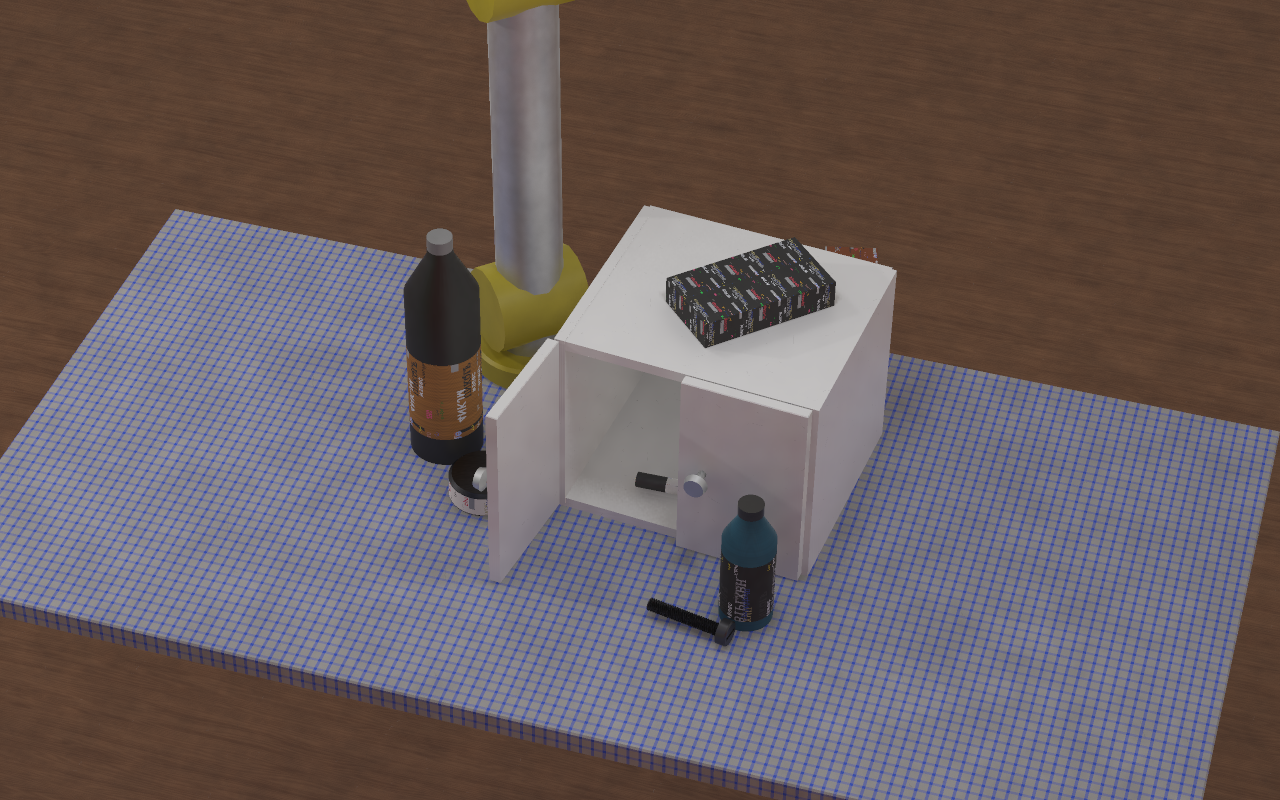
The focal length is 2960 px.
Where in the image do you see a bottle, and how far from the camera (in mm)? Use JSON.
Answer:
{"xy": [748, 567], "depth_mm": 3272}

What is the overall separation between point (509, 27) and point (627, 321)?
35.7 cm

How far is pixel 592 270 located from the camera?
5.235 m

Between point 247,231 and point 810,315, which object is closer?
point 810,315

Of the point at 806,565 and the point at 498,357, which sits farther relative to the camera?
the point at 498,357

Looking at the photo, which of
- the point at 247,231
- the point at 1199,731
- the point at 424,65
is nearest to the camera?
the point at 1199,731

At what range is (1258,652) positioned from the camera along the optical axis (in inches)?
178.92

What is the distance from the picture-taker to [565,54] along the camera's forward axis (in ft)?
18.844

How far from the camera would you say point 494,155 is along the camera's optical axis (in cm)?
347.6

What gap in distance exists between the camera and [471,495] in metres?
3.454

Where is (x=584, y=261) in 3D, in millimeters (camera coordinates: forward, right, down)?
(5254, -98, -246)

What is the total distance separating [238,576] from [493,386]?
1.442 feet

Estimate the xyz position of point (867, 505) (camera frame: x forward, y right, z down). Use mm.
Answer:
(3499, 269, 125)

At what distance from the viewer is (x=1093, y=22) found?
5.854 meters

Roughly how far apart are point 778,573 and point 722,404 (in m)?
0.243

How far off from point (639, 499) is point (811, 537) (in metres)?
0.228

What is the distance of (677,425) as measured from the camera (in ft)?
11.754

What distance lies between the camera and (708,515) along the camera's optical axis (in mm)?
3387
